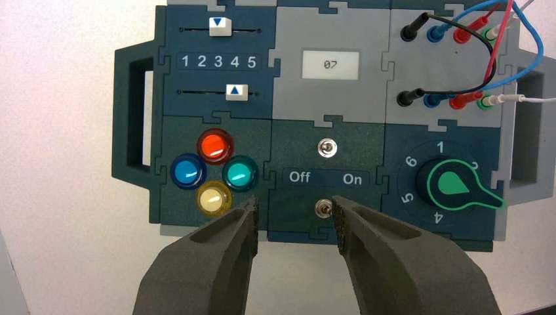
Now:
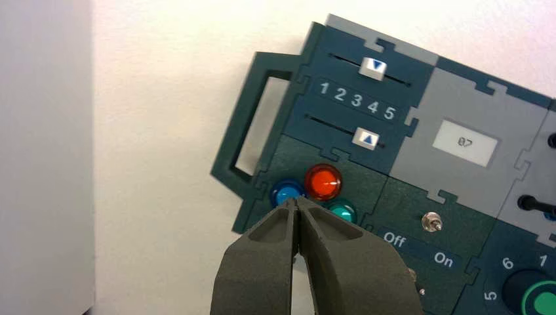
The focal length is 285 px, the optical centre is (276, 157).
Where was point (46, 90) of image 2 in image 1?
out of view
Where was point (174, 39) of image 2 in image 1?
[28, 78]
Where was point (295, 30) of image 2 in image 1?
[131, 29]
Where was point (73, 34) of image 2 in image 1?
out of view
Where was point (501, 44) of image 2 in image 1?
out of view
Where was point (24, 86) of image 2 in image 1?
out of view
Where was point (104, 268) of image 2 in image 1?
out of view
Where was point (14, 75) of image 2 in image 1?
out of view
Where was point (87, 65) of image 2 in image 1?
out of view
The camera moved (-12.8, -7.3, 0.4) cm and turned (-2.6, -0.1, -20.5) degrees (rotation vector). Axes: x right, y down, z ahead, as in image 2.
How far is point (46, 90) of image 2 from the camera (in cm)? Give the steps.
Match in image 1: out of view, so can't triangulate
Depth by eye ≈ 28.9 cm
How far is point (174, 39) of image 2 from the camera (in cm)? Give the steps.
Match in image 1: (28, 78)
Lens distortion: small
Without the rotation = (28, 78) rotated by (2.6, 0.1, 20.5) degrees = (70, -20)
Shift in x = 70 - 174 = -104 px
Pixels from centre = 70 - 276 = -206 px
Depth = (focal length × move right - pixels from centre × move ahead) / shift = (285 × (-12.8) - (-206) × 0.4) / (-104) = (-3648 - (-82.4)) / (-104) = -3565.6 / (-104) = 34.3 cm
